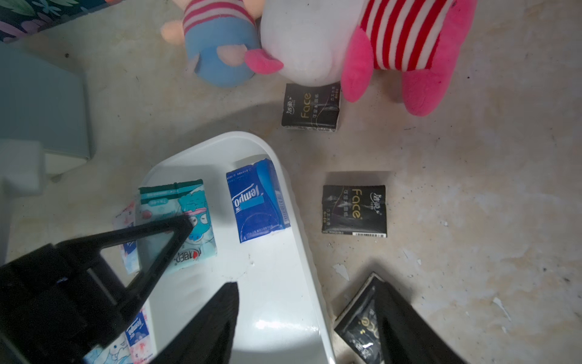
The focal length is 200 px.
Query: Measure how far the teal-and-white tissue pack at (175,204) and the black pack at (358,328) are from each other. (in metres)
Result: 0.20
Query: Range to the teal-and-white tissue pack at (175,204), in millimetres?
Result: 182
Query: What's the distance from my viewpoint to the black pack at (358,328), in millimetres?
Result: 187
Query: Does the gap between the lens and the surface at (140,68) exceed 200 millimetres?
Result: Yes
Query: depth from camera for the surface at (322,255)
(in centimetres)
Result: 22
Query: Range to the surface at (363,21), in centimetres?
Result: 16
